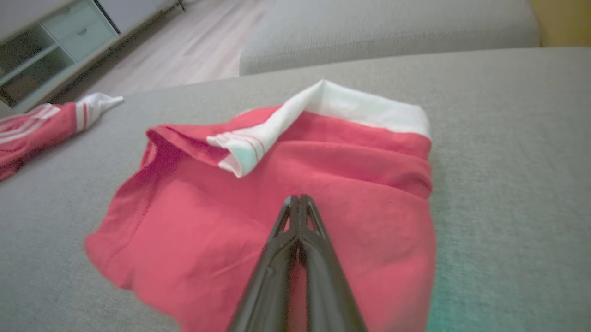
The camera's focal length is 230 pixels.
1. Which is closer to where the photo was taken from, the point at (332,121) or the point at (284,94)?
point at (332,121)
2. Depth of the point at (445,216) from the viewer? Give it in metres. Leave out the unit.
0.134
3. Can you estimate how far the point at (284,94) is from the point at (118,80)? Give it in metres. Leave out the unit.
1.961
4. For the log: distance between the point at (495,167) and the point at (332,121)? Give it in metres. Leave out the unit.
0.112
5. In this image, which is closer: the point at (495,167) or the point at (118,80)?
point at (495,167)
6. What's the range from the camera to the point at (164,80)? Give it in metres. Leave out the unit.
1.376
7. Determine whether the point at (479,267) is located at a distance greater than 0.06 m from the camera. Answer yes or no.
yes
8. How far would I have to move to get from the point at (445,216) to the point at (164,80) in a straight line? Give it in metres. Leave out the unit.
1.666
